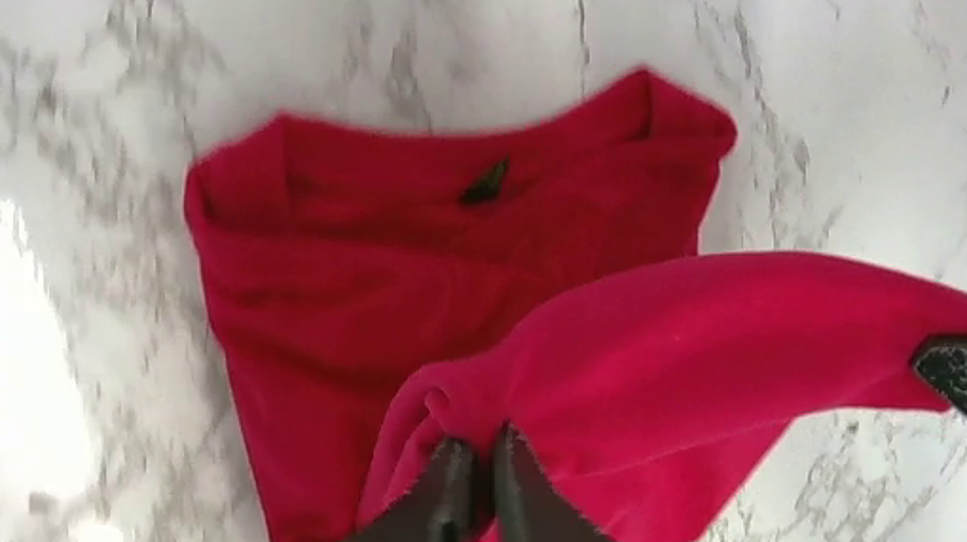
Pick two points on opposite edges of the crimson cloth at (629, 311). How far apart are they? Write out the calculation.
Actual span ~ 21.2 cm
Opposite edges: (227, 361), (910, 277)
Span in the image = sqrt((910 - 227)**2 + (361 - 277)**2) = 688 px
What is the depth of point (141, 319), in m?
0.248
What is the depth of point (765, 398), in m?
0.197
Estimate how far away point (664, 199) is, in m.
0.298
